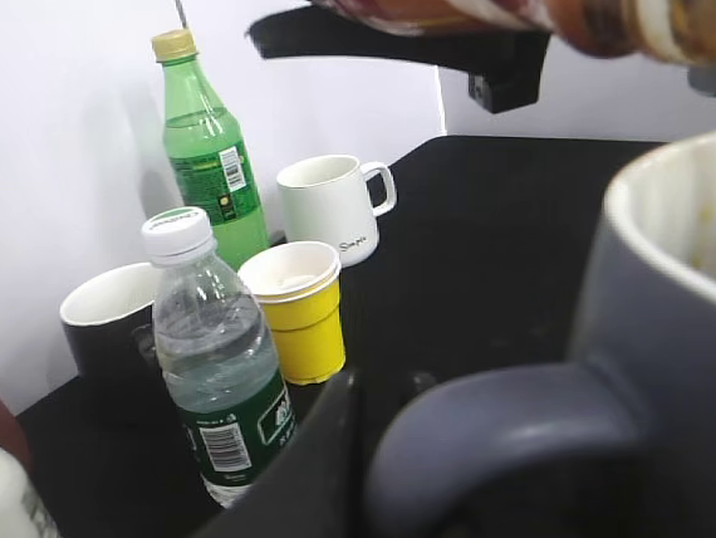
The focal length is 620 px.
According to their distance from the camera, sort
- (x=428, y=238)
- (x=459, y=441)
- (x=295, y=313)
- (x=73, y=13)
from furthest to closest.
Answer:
(x=428, y=238) → (x=73, y=13) → (x=295, y=313) → (x=459, y=441)

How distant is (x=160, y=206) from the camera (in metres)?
0.562

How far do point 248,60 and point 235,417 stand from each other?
1.350 feet

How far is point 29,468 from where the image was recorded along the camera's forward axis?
1.347 feet

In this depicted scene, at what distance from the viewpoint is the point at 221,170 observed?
0.492 meters

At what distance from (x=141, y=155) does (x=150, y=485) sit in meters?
0.286

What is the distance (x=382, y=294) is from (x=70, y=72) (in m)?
0.305

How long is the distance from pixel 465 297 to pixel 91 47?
0.360 meters

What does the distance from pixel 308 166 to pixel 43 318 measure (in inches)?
11.06

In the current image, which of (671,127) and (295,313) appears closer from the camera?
(295,313)

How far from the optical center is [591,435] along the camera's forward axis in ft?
0.242

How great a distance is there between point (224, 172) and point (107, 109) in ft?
0.378

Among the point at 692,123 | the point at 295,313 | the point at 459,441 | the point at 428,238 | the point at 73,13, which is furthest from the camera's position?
the point at 692,123

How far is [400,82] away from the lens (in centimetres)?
82.0

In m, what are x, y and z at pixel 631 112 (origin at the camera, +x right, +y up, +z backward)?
(0.329, 0.188, -0.739)

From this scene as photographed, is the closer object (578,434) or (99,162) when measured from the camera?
(578,434)

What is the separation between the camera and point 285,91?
2.163 feet

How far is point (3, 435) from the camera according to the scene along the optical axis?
0.389 metres

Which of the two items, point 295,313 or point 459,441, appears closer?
point 459,441

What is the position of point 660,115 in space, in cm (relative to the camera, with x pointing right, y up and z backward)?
(35.4, 18.0, -71.9)

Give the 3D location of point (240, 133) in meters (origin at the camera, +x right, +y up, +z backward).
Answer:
(-0.096, 0.111, -0.507)

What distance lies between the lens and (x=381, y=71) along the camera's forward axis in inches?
30.84

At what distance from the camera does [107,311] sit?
0.467 meters
